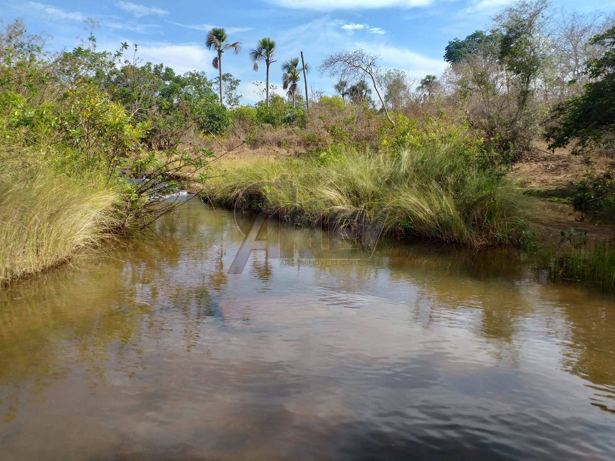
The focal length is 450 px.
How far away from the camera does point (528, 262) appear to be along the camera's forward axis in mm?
6270

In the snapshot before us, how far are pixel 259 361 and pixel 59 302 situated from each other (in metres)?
2.37

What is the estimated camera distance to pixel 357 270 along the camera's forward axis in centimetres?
607

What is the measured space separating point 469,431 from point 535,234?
5763mm

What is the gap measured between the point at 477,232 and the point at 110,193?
5711 mm

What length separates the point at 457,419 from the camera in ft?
8.54

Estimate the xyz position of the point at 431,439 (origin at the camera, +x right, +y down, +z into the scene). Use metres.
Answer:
(0.67, 1.13, 2.44)

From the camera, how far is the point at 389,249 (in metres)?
7.36

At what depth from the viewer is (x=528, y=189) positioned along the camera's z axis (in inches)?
467

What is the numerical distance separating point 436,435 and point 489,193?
5670 mm

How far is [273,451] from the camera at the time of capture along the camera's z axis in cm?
232

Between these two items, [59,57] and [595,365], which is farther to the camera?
[59,57]

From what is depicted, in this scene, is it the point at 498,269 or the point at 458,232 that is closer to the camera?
the point at 498,269

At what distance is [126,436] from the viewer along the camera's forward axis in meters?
2.40

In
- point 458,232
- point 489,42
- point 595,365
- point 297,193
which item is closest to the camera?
point 595,365

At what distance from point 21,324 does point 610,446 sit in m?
4.28

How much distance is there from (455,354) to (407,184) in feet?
17.4

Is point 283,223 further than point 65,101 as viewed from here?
Yes

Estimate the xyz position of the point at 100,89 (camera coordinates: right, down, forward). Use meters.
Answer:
(-3.90, -2.66, 8.53)

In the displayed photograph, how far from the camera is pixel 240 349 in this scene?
3.45 metres

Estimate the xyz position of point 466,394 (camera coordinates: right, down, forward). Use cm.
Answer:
(100, 103, 286)

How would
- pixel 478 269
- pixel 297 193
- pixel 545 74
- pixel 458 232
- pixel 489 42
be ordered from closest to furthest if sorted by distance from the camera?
pixel 478 269, pixel 458 232, pixel 297 193, pixel 545 74, pixel 489 42

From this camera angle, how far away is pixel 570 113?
8.83 metres
